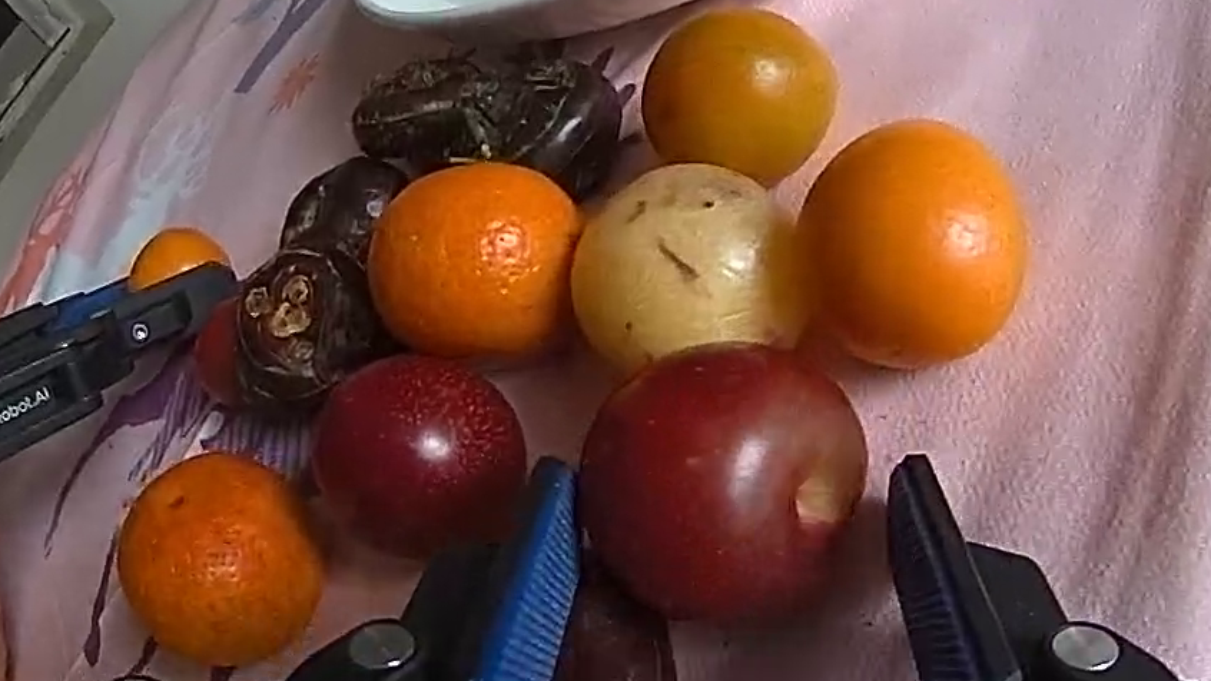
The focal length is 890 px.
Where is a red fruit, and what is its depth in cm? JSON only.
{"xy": [727, 461], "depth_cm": 10.7}
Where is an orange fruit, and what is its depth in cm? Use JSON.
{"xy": [911, 229], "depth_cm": 12.2}
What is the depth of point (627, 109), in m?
0.219
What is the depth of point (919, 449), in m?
0.132
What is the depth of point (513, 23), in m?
0.207
